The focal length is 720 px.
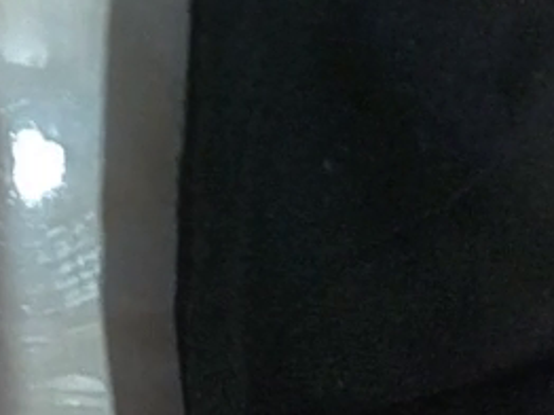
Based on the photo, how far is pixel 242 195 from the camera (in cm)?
9.7

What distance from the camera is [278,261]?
0.323ft

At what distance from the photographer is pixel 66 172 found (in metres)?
0.094

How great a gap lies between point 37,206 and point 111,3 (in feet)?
0.099

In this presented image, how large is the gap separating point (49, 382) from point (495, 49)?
0.085 meters

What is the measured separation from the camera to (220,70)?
0.097 metres

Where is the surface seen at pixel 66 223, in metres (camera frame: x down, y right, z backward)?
(0.002, -0.028, -0.094)

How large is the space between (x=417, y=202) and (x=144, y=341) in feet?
0.145

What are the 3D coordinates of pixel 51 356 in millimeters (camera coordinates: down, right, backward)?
(21, -30, -94)

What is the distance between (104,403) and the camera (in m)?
0.097

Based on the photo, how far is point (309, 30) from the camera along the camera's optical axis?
0.333 ft

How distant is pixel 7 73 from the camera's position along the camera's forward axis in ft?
0.296

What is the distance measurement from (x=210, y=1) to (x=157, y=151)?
0.075 ft

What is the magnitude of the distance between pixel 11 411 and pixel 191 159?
0.043 meters

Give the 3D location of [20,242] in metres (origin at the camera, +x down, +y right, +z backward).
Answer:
(0.005, -0.034, -0.092)

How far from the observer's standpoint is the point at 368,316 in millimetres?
103

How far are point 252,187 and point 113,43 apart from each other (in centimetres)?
2.8

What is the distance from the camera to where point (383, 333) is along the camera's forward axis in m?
0.104
